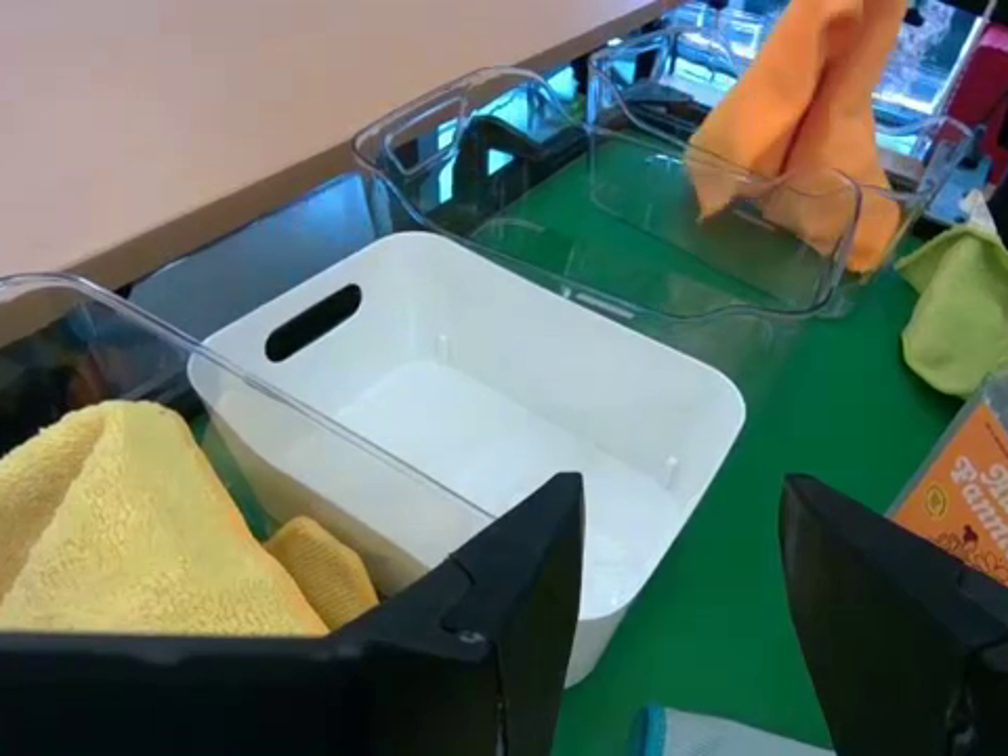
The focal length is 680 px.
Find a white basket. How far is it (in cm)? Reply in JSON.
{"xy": [490, 442], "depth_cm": 35.0}
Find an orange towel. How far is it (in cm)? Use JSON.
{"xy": [803, 106], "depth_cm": 44.4}
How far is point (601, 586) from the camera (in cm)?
30.2
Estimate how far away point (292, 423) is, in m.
0.241
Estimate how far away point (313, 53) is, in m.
0.619
